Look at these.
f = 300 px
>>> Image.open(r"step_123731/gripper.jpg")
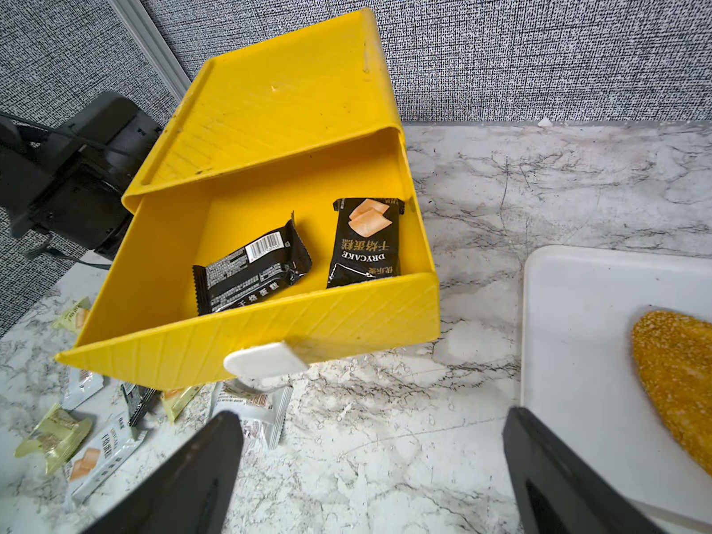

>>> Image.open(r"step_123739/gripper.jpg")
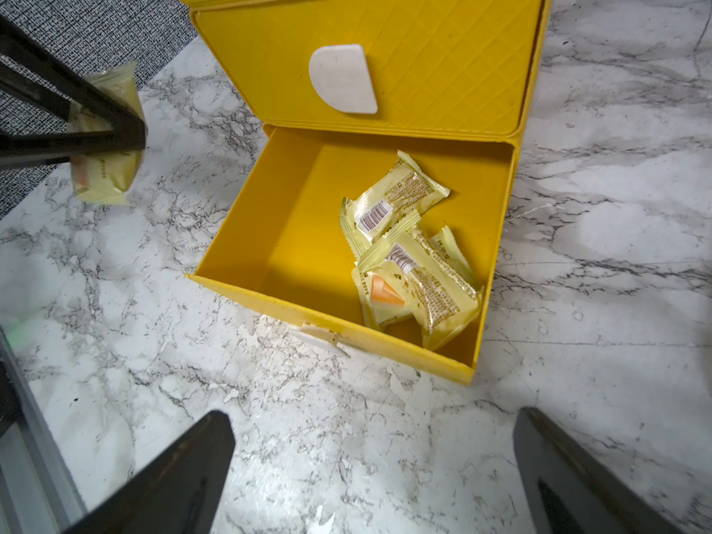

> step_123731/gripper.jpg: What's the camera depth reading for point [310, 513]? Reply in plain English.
In camera coordinates, point [310, 513] has a depth of 0.275 m.
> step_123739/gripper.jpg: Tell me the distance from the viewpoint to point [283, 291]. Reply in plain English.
The camera is separated from point [283, 291] by 0.258 m.
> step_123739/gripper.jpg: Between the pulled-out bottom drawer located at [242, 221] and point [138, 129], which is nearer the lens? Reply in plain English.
Looking at point [138, 129] and the pulled-out bottom drawer located at [242, 221], what sits nearer the lens is point [138, 129].
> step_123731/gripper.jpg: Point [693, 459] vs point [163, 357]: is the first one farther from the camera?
Yep
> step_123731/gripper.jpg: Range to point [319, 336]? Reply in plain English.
Measured from the camera, point [319, 336] is 0.156 m away.
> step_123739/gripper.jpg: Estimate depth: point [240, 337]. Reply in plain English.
The camera is separated from point [240, 337] by 0.255 m.
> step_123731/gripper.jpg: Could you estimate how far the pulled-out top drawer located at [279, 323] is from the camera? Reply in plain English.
Judging by eye, the pulled-out top drawer located at [279, 323] is 0.143 m from the camera.
